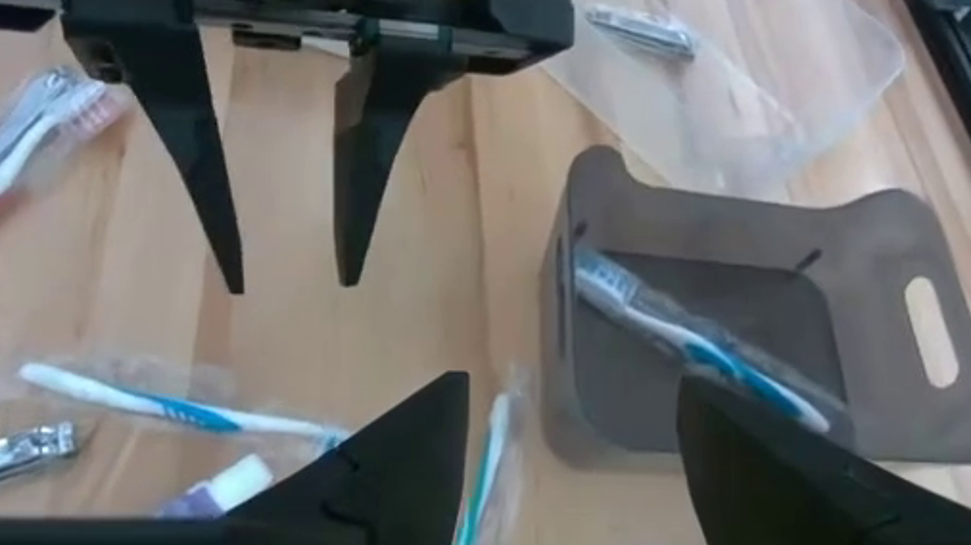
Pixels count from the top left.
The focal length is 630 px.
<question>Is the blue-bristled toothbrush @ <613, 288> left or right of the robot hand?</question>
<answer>Hmm, right.</answer>
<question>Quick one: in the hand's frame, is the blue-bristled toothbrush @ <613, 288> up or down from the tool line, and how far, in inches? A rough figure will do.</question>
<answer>Move 2 in down.</answer>
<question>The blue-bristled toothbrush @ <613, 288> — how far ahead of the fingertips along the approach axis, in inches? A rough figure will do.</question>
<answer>Something like 8 in.</answer>
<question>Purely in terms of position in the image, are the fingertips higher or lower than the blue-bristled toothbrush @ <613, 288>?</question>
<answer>The fingertips are lower in the image.</answer>
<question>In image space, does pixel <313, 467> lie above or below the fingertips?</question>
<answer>In the picture, pixel <313, 467> is below the fingertips.</answer>
